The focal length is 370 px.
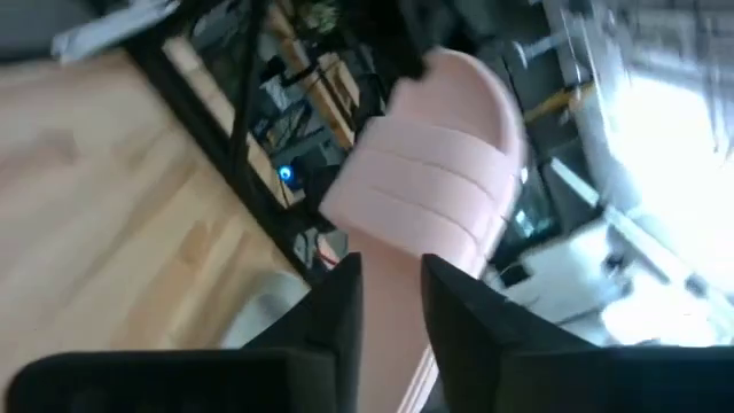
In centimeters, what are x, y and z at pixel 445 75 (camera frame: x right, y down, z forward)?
(5.0, -8.0, 23.3)

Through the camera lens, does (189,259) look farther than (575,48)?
No

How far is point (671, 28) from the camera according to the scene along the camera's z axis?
9.653ft

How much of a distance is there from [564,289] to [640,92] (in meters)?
2.195

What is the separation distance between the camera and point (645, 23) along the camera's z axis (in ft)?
10.283

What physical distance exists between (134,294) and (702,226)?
14.288 feet

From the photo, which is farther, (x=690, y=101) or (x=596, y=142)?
(x=596, y=142)

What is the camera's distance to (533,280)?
4.285 m

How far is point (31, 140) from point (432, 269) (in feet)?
1.388

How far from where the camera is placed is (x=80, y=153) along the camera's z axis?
38.9 cm

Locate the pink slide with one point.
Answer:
(430, 172)

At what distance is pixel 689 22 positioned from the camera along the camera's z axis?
2.787m

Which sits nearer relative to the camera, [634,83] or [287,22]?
[287,22]

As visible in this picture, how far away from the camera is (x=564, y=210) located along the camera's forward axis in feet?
14.215

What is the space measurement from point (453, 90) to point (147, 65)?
49.8cm

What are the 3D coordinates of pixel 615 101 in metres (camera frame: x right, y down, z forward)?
(2.517, -1.033, 3.739)

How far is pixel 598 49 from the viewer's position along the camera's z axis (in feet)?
12.024

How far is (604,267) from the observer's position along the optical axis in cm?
419.4
